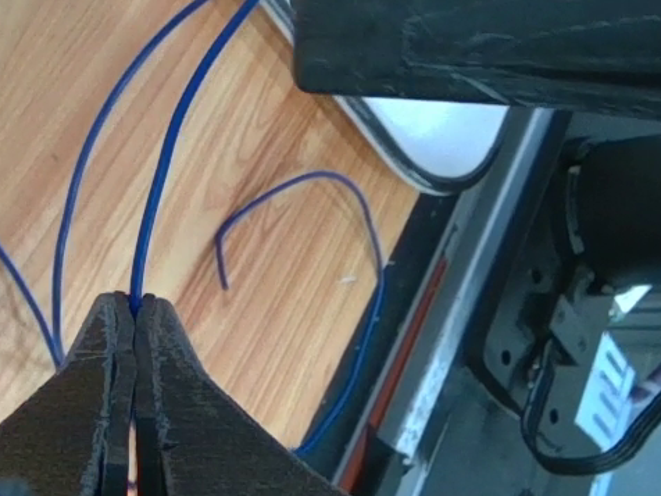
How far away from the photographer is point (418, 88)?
0.102m

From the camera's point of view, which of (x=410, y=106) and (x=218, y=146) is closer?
(x=218, y=146)

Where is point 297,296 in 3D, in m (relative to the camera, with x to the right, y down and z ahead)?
(-0.012, 0.016, 0.305)

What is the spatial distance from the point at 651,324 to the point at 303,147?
0.239 metres

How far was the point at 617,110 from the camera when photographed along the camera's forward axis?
0.337 feet

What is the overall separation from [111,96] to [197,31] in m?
0.042

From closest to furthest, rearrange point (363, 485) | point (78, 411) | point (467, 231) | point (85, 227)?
point (78, 411) < point (85, 227) < point (363, 485) < point (467, 231)

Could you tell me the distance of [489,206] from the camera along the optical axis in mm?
382

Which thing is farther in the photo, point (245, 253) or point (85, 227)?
point (245, 253)

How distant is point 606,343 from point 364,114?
0.198 m

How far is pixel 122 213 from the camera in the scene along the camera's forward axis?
0.835 ft

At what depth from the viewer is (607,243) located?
15.74 inches

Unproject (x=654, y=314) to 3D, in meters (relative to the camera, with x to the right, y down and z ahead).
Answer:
(0.151, 0.031, 0.476)

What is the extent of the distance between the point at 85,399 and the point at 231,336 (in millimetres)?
187

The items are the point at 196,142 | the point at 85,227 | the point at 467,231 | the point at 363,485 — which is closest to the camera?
the point at 85,227

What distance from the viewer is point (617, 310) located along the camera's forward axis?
46.0 cm

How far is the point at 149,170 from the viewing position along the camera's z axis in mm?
262

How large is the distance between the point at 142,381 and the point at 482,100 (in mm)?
49

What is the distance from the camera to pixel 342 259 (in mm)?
322

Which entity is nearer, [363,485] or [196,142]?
[196,142]

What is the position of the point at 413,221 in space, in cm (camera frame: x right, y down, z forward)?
(2.9, -1.0, 35.3)

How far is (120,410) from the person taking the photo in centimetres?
9.4
